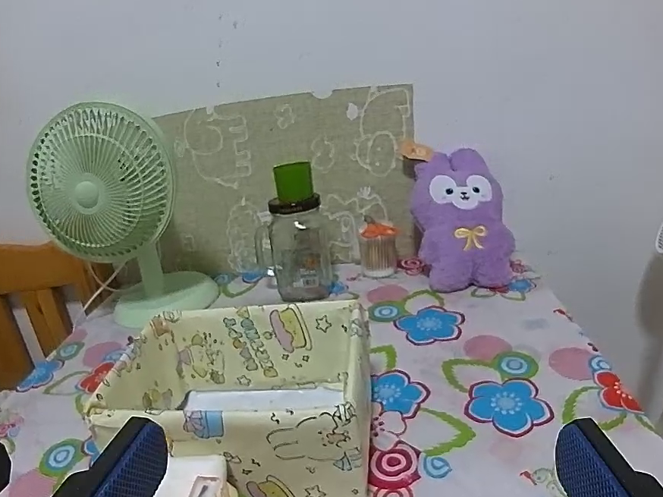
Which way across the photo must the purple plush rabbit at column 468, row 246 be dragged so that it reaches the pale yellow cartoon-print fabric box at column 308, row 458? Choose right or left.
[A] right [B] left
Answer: B
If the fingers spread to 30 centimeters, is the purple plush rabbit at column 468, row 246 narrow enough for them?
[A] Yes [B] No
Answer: A
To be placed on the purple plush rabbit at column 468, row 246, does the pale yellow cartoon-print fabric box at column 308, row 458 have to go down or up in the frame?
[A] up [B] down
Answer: A
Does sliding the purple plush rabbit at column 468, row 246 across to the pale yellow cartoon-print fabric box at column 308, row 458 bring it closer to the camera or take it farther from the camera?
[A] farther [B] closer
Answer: B
